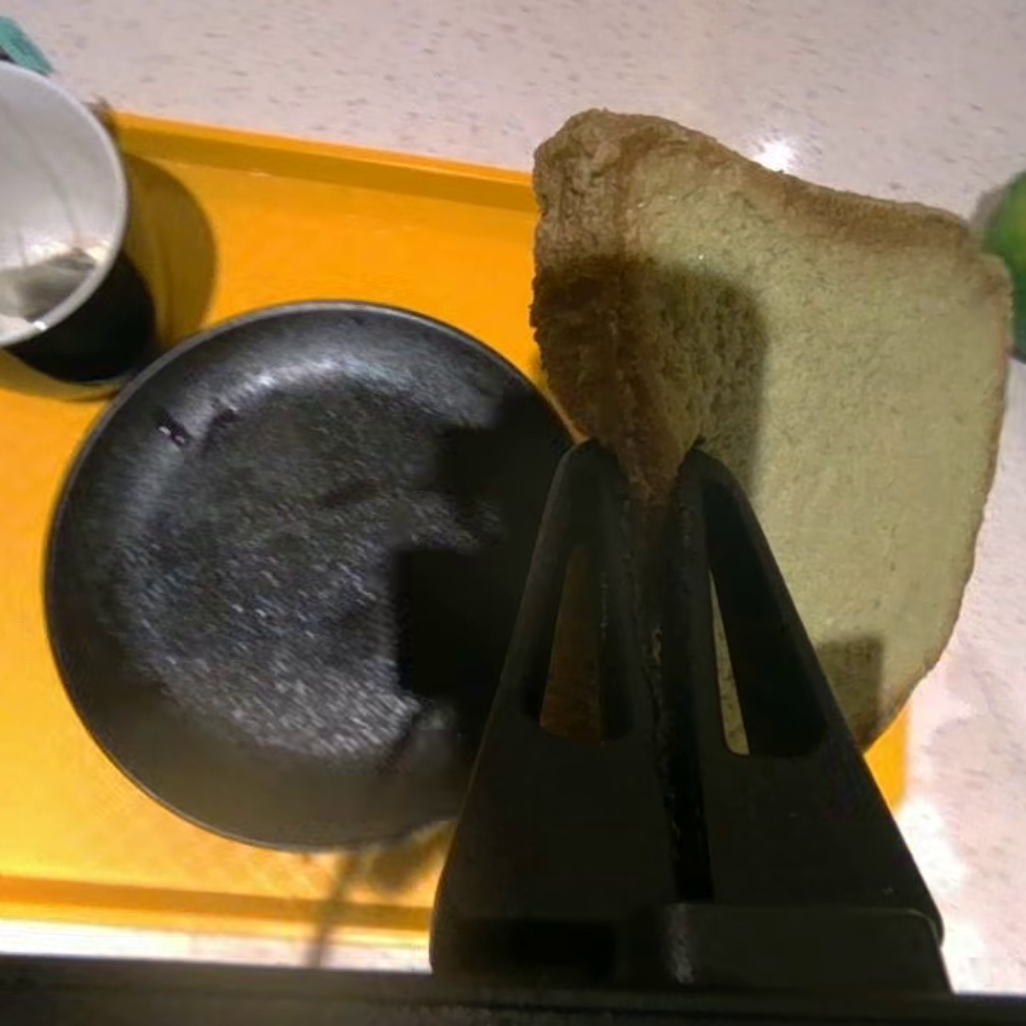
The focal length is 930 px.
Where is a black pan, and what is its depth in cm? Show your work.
Pixel: (304, 493)
Endpoints: (206, 826), (364, 303)
Apparent size = sqrt((364 - 206)^2 + (826 - 303)^2) = 546 px
Actual size: about 18.6 cm
Depth = focal length * actual size / apparent size = 930 * 18.6 / 546 = 31.7 cm
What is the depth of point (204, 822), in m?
0.301
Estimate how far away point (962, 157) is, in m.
0.397
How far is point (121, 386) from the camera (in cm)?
33.1
